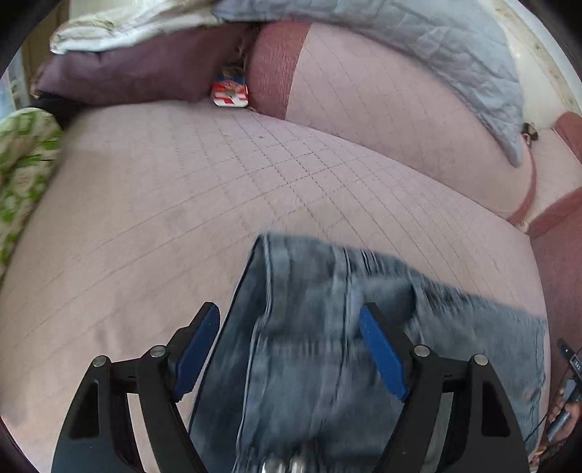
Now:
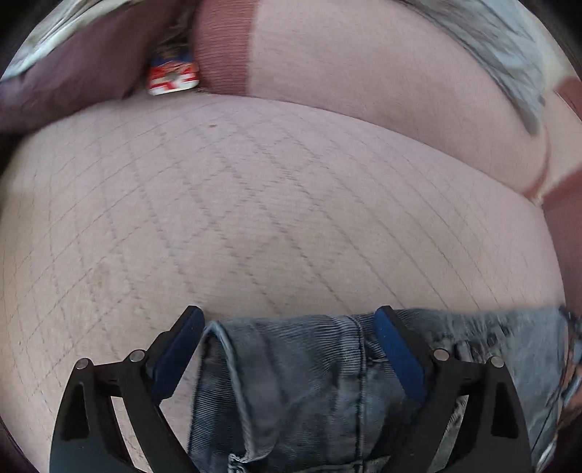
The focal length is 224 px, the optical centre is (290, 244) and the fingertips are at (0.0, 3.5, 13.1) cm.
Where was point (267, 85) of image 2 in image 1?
[299, 113]
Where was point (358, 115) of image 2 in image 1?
[365, 143]
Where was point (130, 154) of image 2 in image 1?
[200, 144]
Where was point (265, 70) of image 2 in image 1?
[299, 101]
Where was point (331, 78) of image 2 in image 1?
[348, 112]
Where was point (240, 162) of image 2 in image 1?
[281, 163]
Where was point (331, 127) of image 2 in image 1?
[343, 150]
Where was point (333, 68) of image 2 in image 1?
[349, 105]
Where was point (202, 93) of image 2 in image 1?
[251, 111]
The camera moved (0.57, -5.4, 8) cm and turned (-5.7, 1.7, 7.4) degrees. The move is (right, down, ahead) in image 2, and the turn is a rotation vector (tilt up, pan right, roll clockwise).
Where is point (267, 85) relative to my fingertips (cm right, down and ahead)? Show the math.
Same point in image 1: (299, 113)
Lens distortion: too large to triangulate
Depth by eye ~ 22.2 cm
Right of the camera ~ -2.8 cm
Down from the camera ~ -19.4 cm
Offset = (right, down, depth) - fingertips = (-2.8, -19.4, 22.2) - (0.0, 3.5, 13.1) = (-2.8, -22.9, 9.1) cm
Between the fingers? no
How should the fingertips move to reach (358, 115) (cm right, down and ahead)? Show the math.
Same point in image 1: (365, 143)
Lens distortion: too large to triangulate
Depth by eye ~ 24.8 cm
Right of the camera ~ 9.0 cm
Down from the camera ~ -16.8 cm
Offset = (right, down, depth) - fingertips = (9.0, -16.8, 24.8) - (0.0, 3.5, 13.1) = (9.0, -20.3, 11.7) cm
Between the fingers? no
